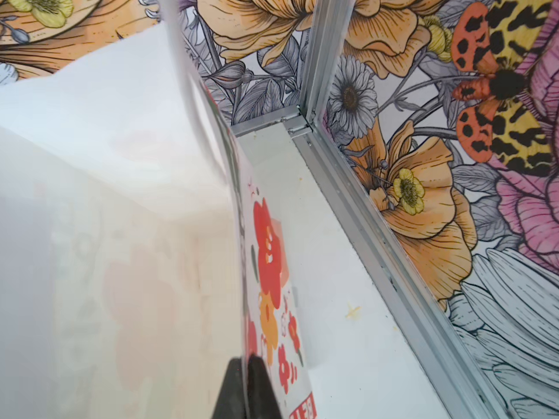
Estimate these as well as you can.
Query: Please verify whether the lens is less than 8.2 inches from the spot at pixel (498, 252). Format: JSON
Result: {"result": false}
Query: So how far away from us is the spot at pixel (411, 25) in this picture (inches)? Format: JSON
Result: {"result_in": 13.3}
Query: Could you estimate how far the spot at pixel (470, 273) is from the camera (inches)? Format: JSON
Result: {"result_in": 15.4}
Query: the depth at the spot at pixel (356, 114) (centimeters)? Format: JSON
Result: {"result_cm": 48.8}
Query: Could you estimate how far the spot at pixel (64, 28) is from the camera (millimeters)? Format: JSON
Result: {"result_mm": 298}
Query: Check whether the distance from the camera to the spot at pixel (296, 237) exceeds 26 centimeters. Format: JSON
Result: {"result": true}
